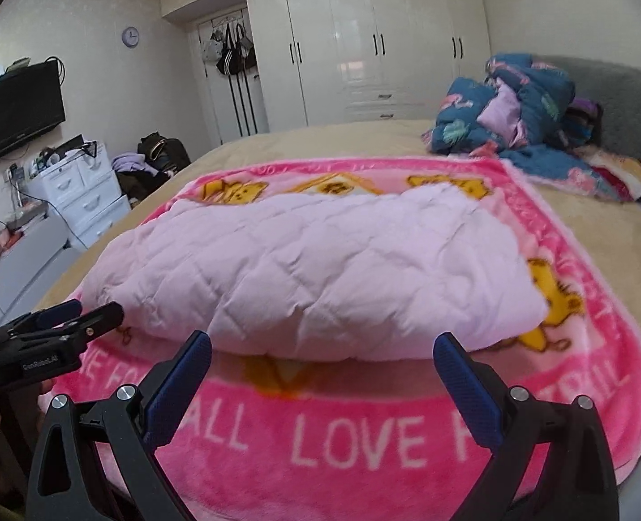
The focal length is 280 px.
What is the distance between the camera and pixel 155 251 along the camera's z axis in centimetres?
33.3

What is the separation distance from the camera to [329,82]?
7.372ft

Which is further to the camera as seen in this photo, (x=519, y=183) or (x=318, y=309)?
(x=519, y=183)

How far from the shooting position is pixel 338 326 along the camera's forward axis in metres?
0.226

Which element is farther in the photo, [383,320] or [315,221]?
[315,221]

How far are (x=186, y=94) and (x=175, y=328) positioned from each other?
340.4cm

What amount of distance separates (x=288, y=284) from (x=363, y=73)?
2660 millimetres

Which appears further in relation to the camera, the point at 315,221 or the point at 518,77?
the point at 518,77

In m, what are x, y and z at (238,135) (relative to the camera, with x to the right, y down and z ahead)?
(-1.072, -1.618, 3.195)

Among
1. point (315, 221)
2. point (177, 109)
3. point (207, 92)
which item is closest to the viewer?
point (315, 221)

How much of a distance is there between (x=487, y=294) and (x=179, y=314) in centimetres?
29.7

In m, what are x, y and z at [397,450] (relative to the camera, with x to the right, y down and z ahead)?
(0.065, 0.161, 0.186)

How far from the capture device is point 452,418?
0.197m

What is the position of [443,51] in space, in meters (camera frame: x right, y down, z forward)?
(1.192, -2.026, 1.892)

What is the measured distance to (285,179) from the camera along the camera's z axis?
2.492 feet

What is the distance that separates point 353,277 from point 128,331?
351 mm

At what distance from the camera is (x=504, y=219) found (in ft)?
1.478

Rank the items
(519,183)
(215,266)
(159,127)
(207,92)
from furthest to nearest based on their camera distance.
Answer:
(207,92), (159,127), (519,183), (215,266)

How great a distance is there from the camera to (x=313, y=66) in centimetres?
215.1

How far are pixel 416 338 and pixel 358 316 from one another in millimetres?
52

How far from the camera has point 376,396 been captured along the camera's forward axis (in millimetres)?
235

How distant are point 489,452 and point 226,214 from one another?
0.426 metres

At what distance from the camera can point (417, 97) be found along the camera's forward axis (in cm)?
224.2
